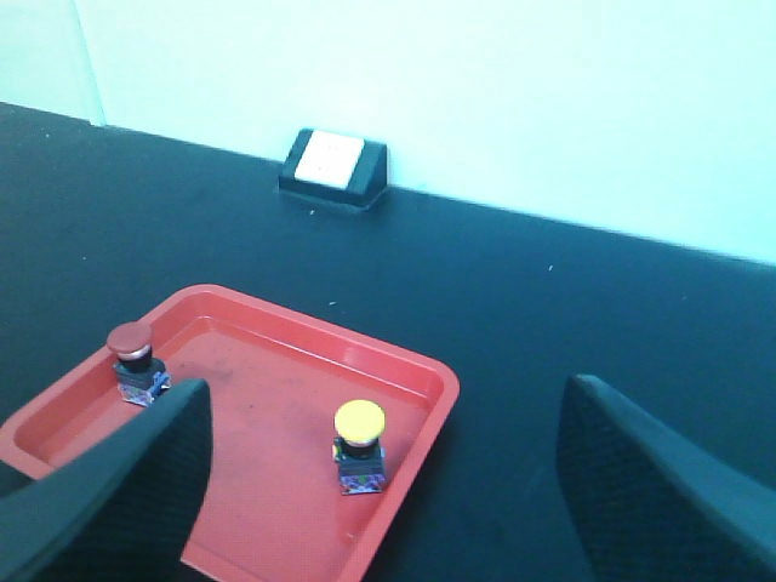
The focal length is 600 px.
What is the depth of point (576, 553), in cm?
45.5
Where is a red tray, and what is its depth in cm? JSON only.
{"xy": [281, 369], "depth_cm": 60.6}
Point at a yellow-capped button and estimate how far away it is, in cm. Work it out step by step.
Location: (359, 418)
Opposite edges: (335, 422), (384, 422)
Size in pixels = 384 - 335 = 49 px
Physical size ≈ 3.8 cm
Distance = focal length * physical size / size in pixels = 600 * 3.8 / 49 = 46.5 cm
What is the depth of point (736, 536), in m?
0.067
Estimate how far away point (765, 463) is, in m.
0.529
